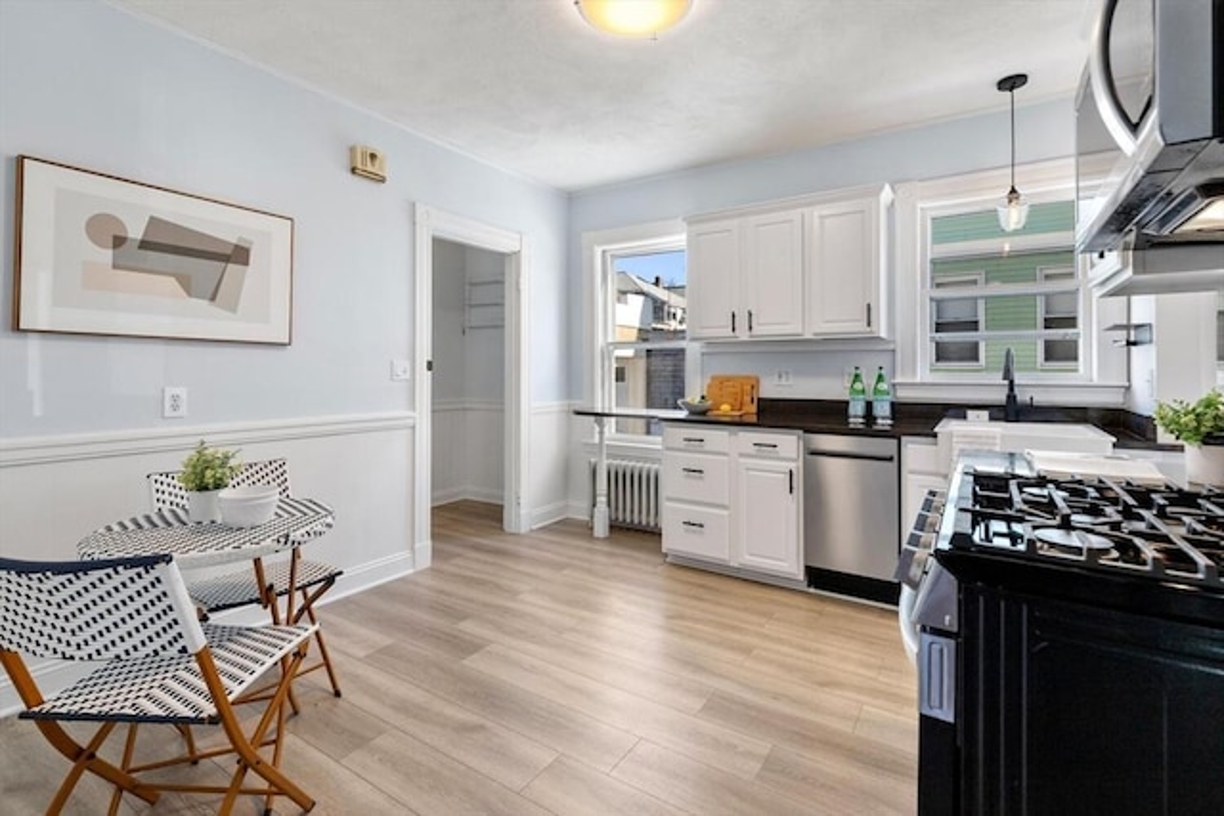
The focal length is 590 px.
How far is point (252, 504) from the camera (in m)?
1.853
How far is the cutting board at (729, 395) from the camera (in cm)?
399.4
